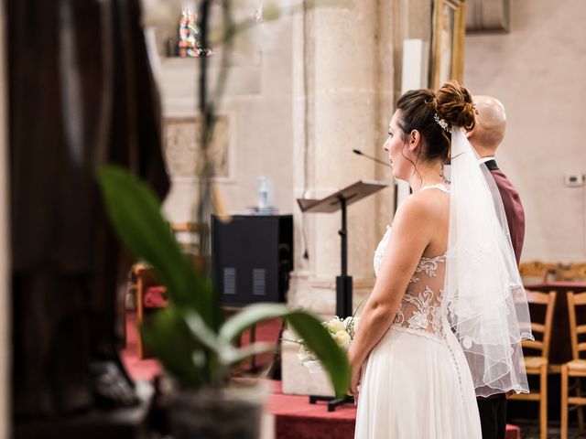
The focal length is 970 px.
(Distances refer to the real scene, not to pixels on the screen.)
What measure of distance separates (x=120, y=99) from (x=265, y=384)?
517mm

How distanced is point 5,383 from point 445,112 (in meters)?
2.46

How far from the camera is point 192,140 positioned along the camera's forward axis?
1182cm

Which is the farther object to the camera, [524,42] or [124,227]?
[524,42]

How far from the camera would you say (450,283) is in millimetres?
3588

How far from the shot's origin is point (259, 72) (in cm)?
1191

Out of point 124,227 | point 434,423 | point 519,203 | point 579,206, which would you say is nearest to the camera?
point 124,227

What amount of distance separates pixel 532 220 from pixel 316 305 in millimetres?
4398

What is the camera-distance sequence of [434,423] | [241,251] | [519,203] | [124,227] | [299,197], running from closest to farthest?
[124,227] → [434,423] → [519,203] → [299,197] → [241,251]

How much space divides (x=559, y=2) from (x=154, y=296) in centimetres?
520

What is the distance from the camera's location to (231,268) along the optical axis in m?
8.55

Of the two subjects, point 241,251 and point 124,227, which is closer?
point 124,227

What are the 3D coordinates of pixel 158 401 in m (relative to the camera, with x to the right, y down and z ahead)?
(-0.21, 0.29, 1.55)

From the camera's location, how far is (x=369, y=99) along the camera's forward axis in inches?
266

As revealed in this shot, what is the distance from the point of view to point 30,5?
1.47m

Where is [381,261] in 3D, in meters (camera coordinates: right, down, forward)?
(0.32, 0.15, 3.56)

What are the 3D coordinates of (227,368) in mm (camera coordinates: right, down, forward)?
(-93, 211, 1385)

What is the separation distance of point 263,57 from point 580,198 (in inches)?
160

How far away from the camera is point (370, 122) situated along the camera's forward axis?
675 centimetres

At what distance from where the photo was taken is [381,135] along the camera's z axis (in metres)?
6.82

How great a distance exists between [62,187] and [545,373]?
5940 mm

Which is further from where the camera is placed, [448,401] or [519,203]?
[519,203]

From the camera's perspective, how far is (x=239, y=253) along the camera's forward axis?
28.2 feet
